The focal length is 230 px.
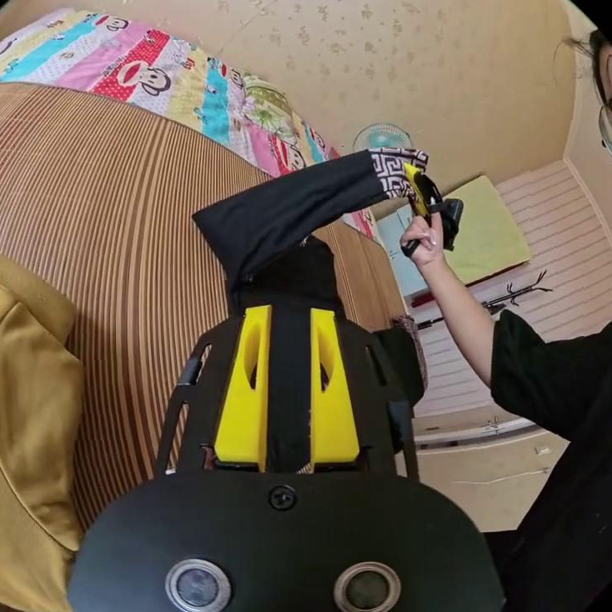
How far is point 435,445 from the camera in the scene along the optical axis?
1.896 m

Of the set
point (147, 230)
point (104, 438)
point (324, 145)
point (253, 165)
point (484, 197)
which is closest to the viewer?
point (104, 438)

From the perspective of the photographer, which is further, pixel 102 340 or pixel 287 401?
pixel 287 401

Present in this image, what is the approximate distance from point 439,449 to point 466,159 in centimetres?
269.7

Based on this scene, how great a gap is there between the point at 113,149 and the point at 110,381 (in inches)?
17.62

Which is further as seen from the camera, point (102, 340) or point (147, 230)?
point (147, 230)

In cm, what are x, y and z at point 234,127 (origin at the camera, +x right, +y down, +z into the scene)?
(-24.5, -64.6, 67.9)

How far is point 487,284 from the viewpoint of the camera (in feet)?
6.855

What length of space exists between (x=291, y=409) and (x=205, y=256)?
0.352 m

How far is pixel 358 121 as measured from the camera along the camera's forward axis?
1324mm

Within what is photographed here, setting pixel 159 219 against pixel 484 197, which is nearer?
pixel 159 219

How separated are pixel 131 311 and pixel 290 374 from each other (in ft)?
1.089

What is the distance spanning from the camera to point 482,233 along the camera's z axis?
1948 mm

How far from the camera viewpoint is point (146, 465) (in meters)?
0.227

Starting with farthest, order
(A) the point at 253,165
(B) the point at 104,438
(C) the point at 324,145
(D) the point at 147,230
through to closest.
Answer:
(C) the point at 324,145, (A) the point at 253,165, (D) the point at 147,230, (B) the point at 104,438

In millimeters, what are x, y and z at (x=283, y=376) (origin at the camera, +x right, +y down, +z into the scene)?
(-45, 146, 471)

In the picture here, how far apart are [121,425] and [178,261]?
0.284 metres

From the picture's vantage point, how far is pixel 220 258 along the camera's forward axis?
1.324 ft

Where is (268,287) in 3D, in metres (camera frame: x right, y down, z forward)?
(-0.086, -0.043, 0.528)

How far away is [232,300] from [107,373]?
0.829 ft

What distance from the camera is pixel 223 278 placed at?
1.457ft

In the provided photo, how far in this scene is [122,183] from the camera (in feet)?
1.057

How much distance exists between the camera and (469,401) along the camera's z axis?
224.7 cm
